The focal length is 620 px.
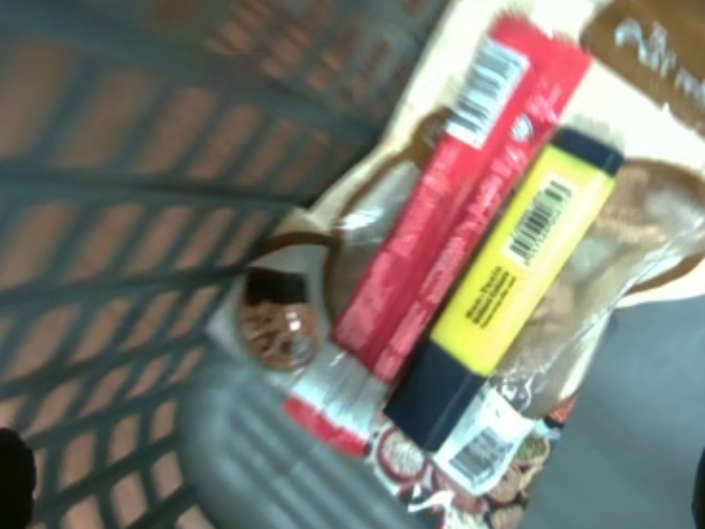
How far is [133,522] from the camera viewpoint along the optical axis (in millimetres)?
253

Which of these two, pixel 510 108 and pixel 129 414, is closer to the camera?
pixel 510 108

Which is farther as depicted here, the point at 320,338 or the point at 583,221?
the point at 320,338

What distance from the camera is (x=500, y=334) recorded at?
203mm

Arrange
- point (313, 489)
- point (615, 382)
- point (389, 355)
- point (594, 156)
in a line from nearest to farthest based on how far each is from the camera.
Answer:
1. point (594, 156)
2. point (389, 355)
3. point (615, 382)
4. point (313, 489)

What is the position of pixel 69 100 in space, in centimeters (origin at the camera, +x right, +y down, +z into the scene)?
(-5.5, -3.2, 12.0)

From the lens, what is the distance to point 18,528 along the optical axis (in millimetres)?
94

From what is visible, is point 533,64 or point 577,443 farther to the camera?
point 577,443

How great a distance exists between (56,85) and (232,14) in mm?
42

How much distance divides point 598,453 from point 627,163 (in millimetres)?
114

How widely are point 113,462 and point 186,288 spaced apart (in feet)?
0.283

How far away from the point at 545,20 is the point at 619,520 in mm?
188

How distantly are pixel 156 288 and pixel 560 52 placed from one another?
149 millimetres

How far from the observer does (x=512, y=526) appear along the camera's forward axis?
23.8cm

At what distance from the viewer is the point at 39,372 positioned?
0.604 ft

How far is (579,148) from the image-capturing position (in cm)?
19.2

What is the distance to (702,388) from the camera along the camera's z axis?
0.226 meters

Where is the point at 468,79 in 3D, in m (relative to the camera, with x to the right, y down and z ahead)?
(0.038, -0.060, 0.200)

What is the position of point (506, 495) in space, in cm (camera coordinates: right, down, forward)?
(5.6, 8.4, 22.9)

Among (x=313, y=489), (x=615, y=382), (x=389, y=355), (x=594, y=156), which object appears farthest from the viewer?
(x=313, y=489)

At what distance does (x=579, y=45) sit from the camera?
19.0 cm

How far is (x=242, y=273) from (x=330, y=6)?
0.114 m

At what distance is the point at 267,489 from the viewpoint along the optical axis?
29.1 centimetres
